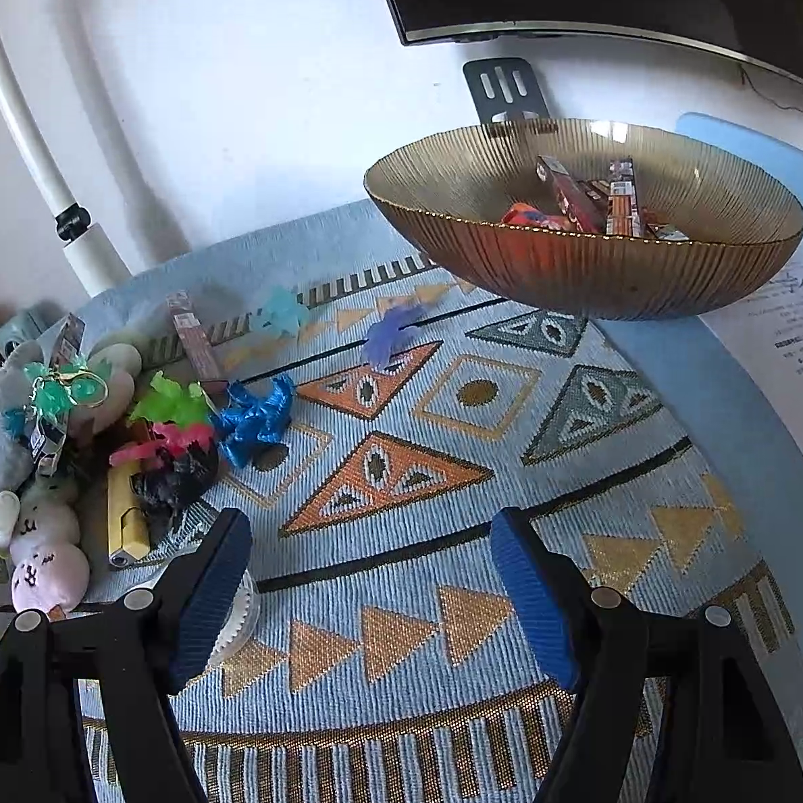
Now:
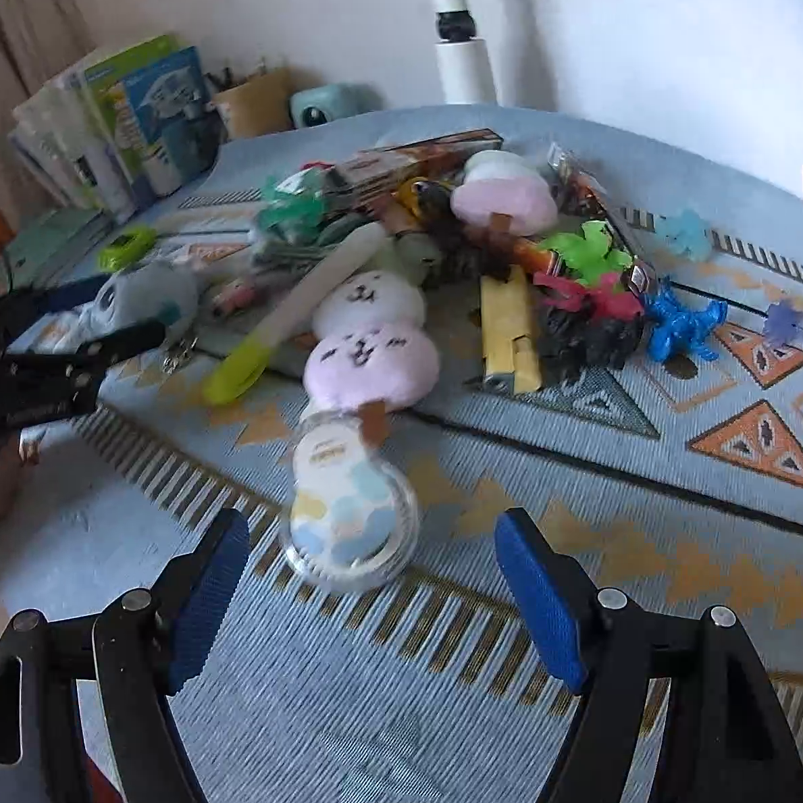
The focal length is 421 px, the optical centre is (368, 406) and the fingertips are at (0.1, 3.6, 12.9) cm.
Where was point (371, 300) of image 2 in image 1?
[35, 529]
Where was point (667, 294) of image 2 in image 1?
[238, 397]
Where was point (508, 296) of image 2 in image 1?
[120, 479]
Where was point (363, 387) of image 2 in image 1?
[41, 601]
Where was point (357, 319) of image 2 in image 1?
[29, 548]
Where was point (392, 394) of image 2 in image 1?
[60, 599]
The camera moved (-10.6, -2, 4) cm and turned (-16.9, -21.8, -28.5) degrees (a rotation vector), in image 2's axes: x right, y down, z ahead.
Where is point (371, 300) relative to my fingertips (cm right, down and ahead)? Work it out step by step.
Match in image 1: (35, 529)
Lens distortion: too large to triangulate
Depth by eye ≈ 18.1 cm
Right of the camera ≈ 0.2 cm
Down from the camera ≈ -4.7 cm
From the fingertips = (right, down, depth) - fingertips = (0.2, -4.7, 18.1) - (0.1, 3.6, 12.9) = (0.1, -8.3, 5.2) cm
Between the fingers? no
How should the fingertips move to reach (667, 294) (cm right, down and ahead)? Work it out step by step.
Match in image 1: (238, 397)
Lens distortion: too large to triangulate
Depth by eye ≈ 15.5 cm
Right of the camera ≈ 14.0 cm
Down from the camera ≈ -5.3 cm
From the fingertips = (right, down, depth) - fingertips = (14.0, -5.3, 15.5) - (0.1, 3.6, 12.9) = (13.9, -8.9, 2.6) cm
Between the fingers? no
